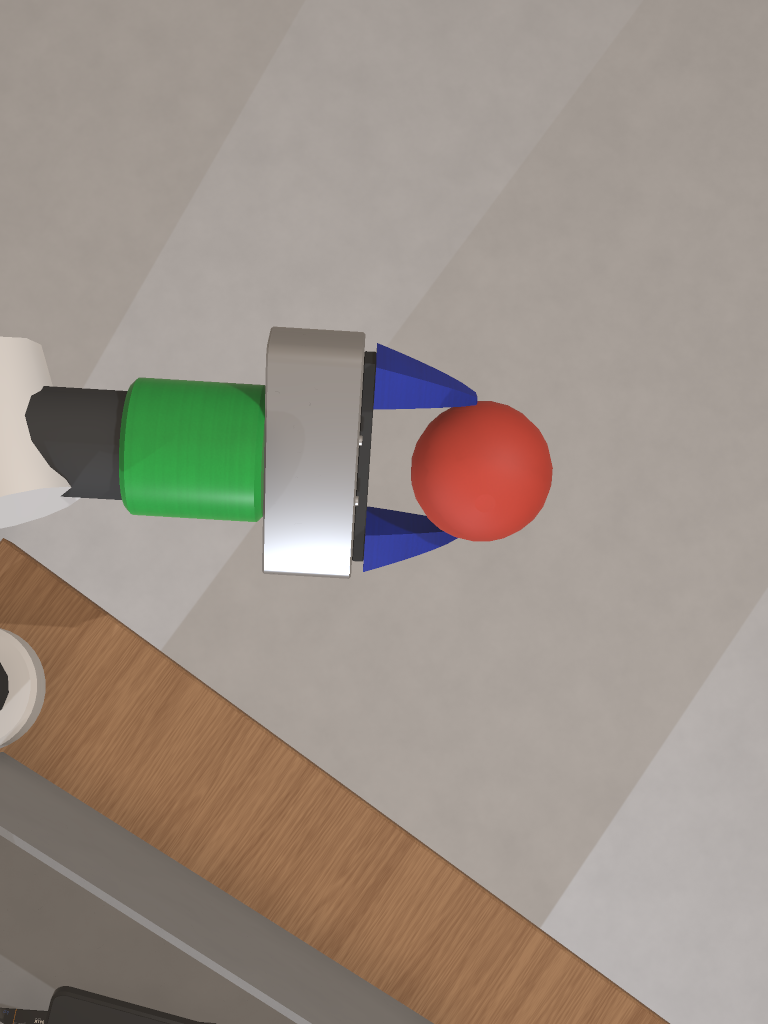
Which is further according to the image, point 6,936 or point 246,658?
point 246,658

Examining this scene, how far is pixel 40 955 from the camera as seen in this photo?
3.126 ft

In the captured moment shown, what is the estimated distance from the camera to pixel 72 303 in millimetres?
1760

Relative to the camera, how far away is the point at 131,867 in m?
0.857

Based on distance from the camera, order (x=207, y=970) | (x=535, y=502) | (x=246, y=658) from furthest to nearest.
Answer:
(x=246, y=658) → (x=207, y=970) → (x=535, y=502)

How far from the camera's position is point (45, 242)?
5.815 ft

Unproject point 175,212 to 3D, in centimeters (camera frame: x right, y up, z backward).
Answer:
(-29.1, 41.8, -178.4)

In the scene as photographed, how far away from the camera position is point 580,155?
1.812 meters

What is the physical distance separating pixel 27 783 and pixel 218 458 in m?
0.418

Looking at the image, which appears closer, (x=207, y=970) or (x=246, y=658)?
(x=207, y=970)

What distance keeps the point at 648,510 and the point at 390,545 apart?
113.7 centimetres

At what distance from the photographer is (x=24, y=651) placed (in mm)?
957

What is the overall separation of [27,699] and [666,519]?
3.371 feet

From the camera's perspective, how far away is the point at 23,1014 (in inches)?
34.55

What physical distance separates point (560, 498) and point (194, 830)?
2.933ft

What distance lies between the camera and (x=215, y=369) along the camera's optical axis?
1751 millimetres

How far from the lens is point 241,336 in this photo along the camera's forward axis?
69.26 inches

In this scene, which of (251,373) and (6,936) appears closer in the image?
(6,936)

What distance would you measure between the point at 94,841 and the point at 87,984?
0.155 metres

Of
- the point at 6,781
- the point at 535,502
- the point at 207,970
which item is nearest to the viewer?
the point at 535,502

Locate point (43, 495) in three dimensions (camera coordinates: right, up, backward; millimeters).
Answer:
(-167, 8, -626)

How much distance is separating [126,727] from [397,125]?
3.660 feet

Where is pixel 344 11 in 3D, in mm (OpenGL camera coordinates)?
(-57, 719, -1836)
